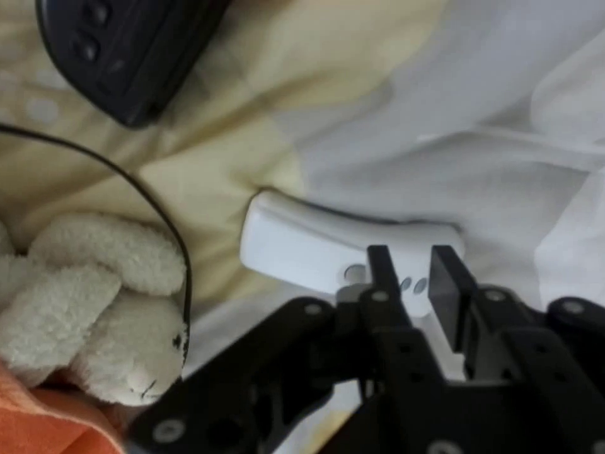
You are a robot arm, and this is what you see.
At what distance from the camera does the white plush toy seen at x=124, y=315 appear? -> Looks like 24.6 cm.
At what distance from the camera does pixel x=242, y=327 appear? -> Looks like 31.0 cm.
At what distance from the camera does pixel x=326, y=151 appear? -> Looks like 24.2 cm.
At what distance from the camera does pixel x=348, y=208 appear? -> Looks like 26.0 cm.
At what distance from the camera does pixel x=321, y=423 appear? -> Looks like 36.7 cm.
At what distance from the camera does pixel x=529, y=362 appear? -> Looks like 9.1 cm.
